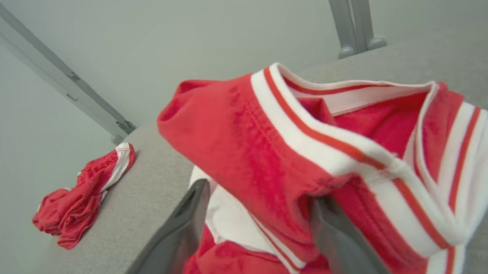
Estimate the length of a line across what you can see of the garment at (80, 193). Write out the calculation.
Physical span ~ 19.2 cm
Edges: (50, 233), (122, 142)
Apparent span = sqrt((122 - 50)**2 + (233 - 142)**2) = 116 px
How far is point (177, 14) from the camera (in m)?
0.631
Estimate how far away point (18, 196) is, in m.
0.731
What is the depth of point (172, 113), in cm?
14.6
